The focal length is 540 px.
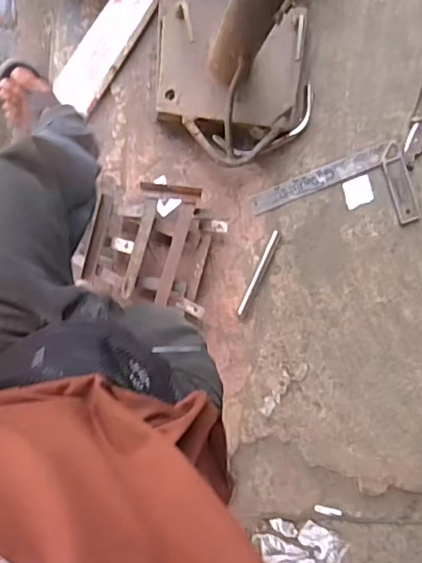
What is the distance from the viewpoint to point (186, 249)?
1.251m

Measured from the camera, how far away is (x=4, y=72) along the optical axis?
970 millimetres

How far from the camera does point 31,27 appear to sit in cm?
133.3

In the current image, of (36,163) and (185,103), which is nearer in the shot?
(36,163)

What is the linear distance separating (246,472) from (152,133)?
2.794ft

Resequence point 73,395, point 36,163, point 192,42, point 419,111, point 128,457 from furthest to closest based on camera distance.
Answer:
point 419,111, point 192,42, point 36,163, point 73,395, point 128,457

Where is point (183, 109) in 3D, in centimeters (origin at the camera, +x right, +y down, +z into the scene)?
(-7.0, -36.1, 120.4)

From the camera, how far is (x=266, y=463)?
4.521 feet

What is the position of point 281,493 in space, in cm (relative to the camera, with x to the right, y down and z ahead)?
(17.2, 54.5, 138.6)

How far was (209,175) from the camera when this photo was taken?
1.286 m

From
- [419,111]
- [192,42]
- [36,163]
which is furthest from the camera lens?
[419,111]

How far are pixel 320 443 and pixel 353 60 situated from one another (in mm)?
892

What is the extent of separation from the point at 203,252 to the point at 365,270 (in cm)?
39.1

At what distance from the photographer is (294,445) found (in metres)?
1.379

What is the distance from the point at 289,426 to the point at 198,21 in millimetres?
935

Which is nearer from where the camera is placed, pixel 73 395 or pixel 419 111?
pixel 73 395

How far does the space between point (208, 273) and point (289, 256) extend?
0.642 ft

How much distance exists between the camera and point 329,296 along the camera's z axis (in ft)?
4.478

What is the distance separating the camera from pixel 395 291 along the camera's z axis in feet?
4.557

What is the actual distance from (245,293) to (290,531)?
2.043 feet

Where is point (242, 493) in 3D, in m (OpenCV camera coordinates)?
(0.071, 0.541, 1.355)

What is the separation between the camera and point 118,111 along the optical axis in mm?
1232

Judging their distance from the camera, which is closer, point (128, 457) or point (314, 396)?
point (128, 457)
